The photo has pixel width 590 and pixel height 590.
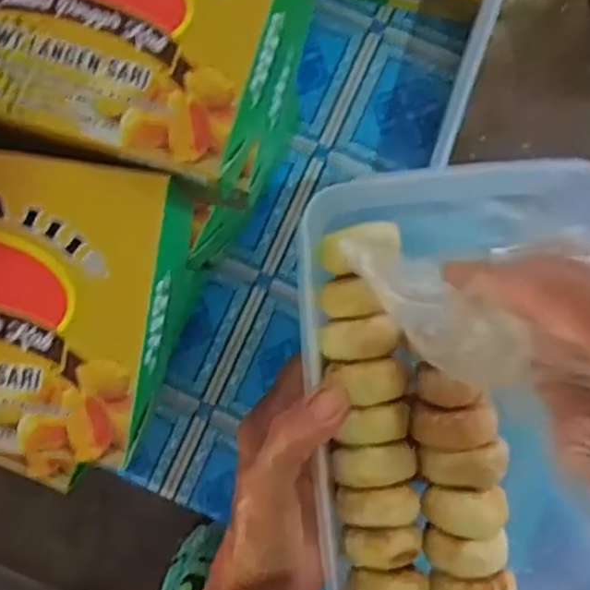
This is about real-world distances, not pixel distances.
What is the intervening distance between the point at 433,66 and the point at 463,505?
12.15 inches

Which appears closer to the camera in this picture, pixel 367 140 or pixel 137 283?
pixel 137 283

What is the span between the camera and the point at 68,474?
0.351 meters

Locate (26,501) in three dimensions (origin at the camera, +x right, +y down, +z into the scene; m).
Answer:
(-0.442, 0.339, 1.178)

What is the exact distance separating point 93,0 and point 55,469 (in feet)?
0.716

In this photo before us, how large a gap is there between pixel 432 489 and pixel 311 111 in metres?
0.277

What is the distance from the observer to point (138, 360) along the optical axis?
30.6 centimetres

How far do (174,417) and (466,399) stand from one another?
0.745 ft

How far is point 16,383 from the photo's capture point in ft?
0.976

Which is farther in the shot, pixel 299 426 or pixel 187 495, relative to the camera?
pixel 187 495

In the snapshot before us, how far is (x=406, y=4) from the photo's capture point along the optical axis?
52.6cm

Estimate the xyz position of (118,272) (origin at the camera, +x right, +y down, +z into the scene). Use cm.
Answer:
(-7.5, -0.9, 30.4)

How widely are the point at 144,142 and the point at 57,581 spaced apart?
1.084 m

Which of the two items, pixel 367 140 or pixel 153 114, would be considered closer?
pixel 153 114

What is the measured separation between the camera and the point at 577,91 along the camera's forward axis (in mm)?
504

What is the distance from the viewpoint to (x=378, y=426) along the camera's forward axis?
1.201ft

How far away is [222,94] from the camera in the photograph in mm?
305

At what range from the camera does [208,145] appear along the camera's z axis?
302mm

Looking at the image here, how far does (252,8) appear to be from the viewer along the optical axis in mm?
309

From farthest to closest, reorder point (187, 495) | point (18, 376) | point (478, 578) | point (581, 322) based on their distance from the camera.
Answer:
point (187, 495)
point (478, 578)
point (18, 376)
point (581, 322)

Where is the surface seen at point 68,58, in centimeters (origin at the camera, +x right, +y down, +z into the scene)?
(-9.6, -10.0, 30.1)

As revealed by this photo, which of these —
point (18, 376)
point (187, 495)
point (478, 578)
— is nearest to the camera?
point (18, 376)

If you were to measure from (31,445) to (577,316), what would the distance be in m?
0.218
